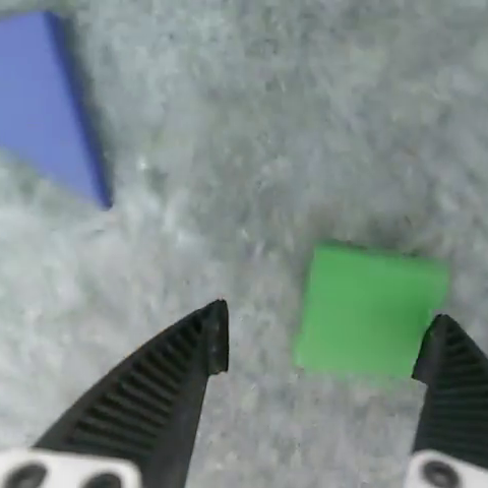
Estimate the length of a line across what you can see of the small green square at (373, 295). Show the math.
Actual span ≈ 3.4 cm
Edge pixels: (361, 372), (381, 254)
Apparent span = √((381 − 361)² + (372 − 254)²) = 120 px
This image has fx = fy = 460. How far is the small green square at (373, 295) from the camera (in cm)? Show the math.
Depth = focal length × actual span ÷ apparent span = 460 × 3.4 ÷ 120 = 13.0 cm
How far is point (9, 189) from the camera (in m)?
0.131
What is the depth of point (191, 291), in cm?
13.8
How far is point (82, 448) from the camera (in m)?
0.078
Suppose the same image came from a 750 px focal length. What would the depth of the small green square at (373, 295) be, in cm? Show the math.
Depth = focal length × actual span ÷ apparent span = 750 × 3.4 ÷ 120 = 21.2 cm
